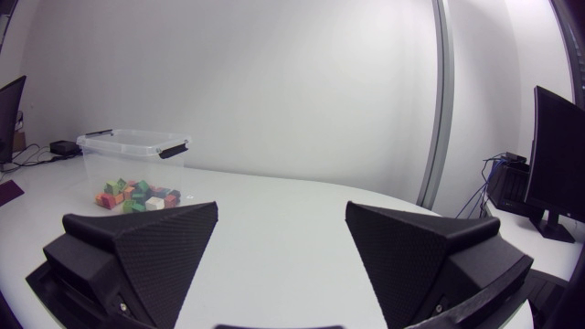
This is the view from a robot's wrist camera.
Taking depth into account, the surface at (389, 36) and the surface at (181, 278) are 38.7 inches apart.
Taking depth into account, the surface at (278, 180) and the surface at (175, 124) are 18.8 inches apart.
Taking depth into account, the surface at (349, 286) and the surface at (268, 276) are 5.3 inches apart.
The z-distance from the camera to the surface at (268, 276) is 11.6 inches.
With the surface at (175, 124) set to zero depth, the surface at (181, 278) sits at -27.6 inches.
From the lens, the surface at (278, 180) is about 30.5 inches away.
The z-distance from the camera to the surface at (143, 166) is 12.7 inches.
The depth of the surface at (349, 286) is 10.9 inches.
